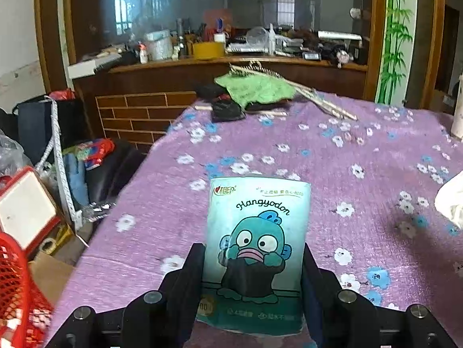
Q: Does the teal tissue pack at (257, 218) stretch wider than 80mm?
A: no
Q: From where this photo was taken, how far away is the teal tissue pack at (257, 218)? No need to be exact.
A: The depth is 11cm.
